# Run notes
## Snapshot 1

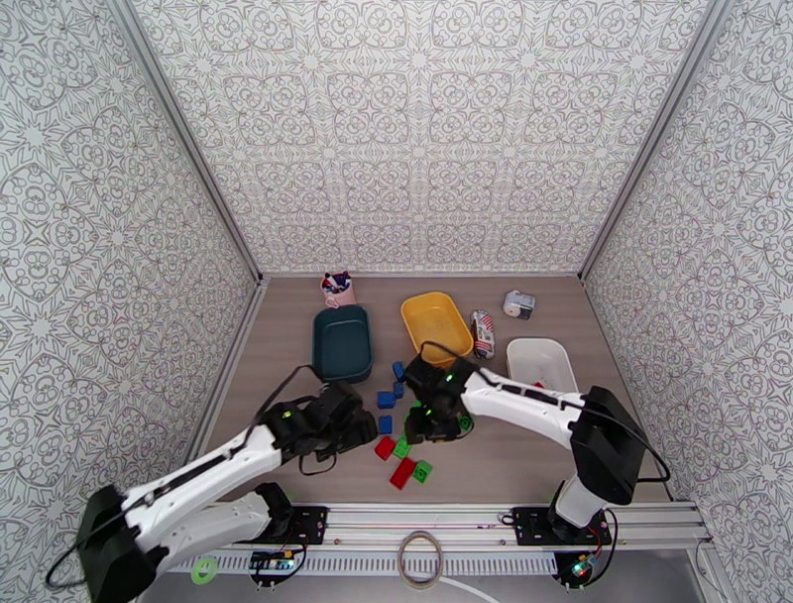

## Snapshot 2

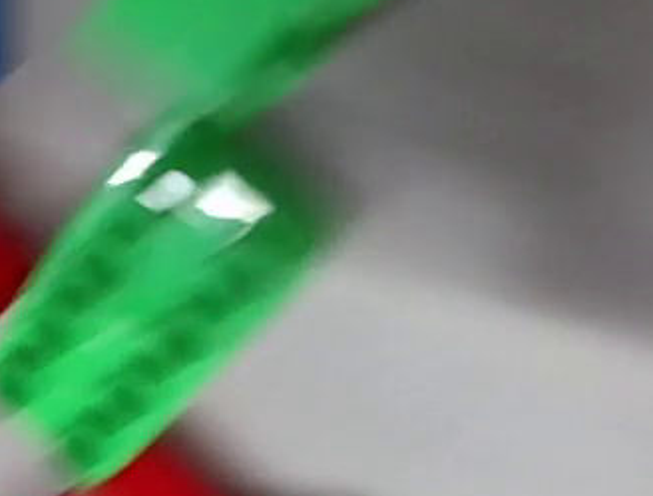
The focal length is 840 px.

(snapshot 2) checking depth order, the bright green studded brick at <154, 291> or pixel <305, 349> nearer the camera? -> The bright green studded brick at <154, 291>.
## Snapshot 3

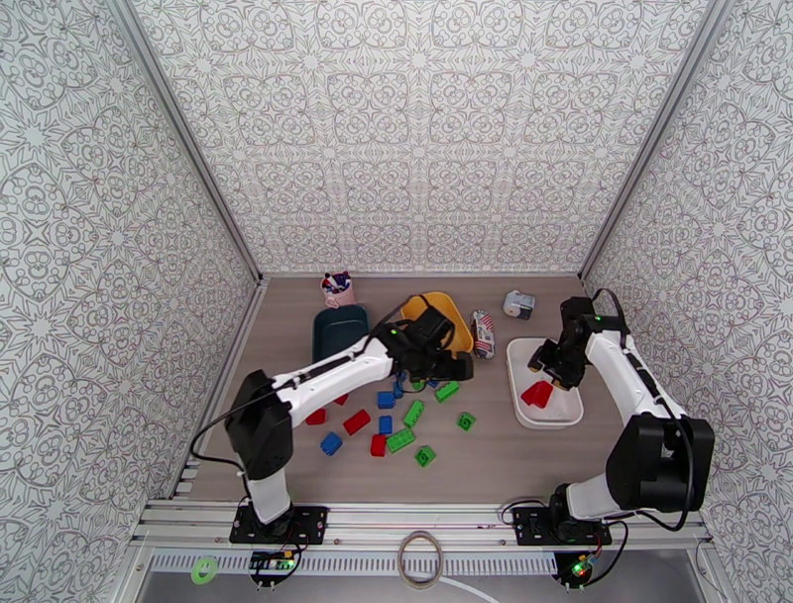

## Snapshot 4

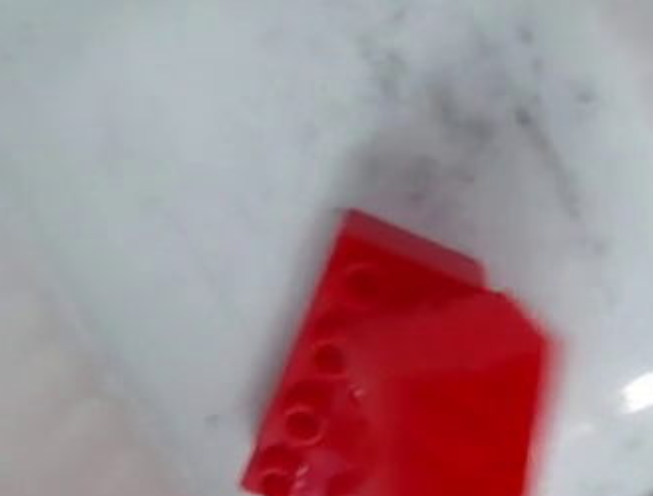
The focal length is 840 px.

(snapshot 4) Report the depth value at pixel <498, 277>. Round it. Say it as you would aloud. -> Seven inches.
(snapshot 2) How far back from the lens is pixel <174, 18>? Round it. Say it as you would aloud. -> Four inches.
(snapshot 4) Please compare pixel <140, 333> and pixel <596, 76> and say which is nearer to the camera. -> Pixel <596, 76>.
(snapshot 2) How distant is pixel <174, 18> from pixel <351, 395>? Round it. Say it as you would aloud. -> Three inches.
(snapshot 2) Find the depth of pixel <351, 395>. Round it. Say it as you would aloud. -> Six inches.
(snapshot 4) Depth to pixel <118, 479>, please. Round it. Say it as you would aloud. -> Seven inches.
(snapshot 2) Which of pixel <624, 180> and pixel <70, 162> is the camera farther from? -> Pixel <70, 162>.
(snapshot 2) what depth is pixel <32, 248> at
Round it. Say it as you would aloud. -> Six inches.
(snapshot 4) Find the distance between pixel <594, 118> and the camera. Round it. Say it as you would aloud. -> Seven inches.
